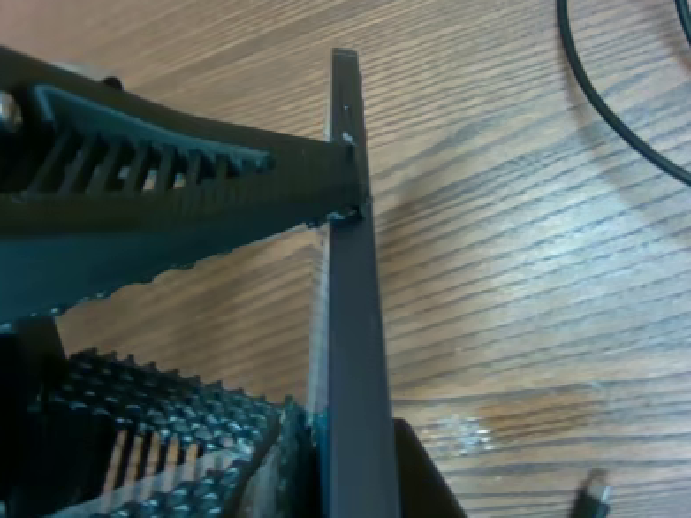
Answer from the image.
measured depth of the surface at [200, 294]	319 millimeters
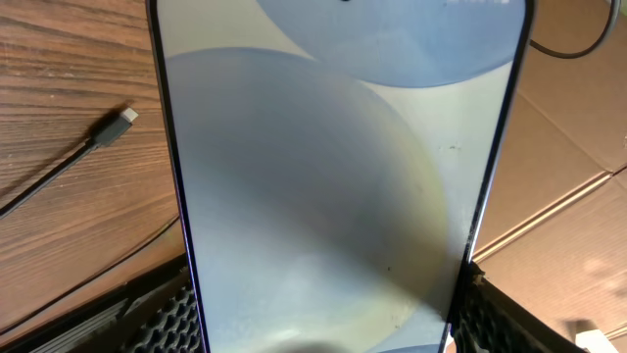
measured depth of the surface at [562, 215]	740 millimeters
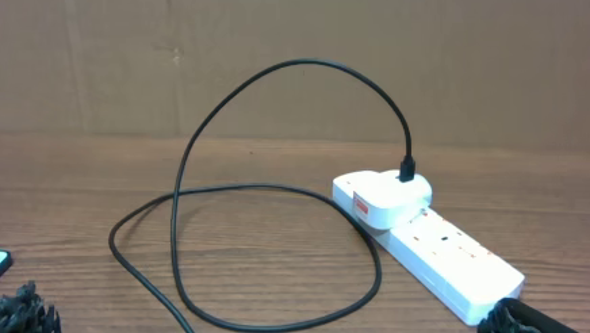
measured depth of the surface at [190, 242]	417 millimeters
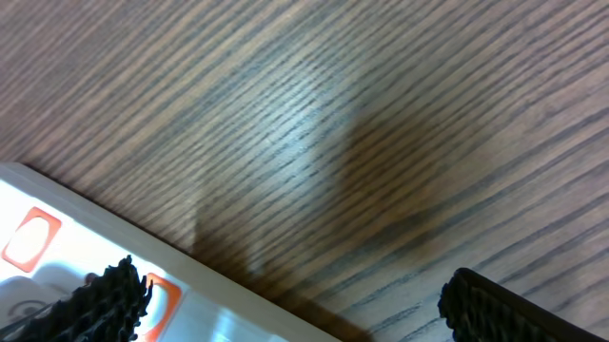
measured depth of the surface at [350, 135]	119 millimeters
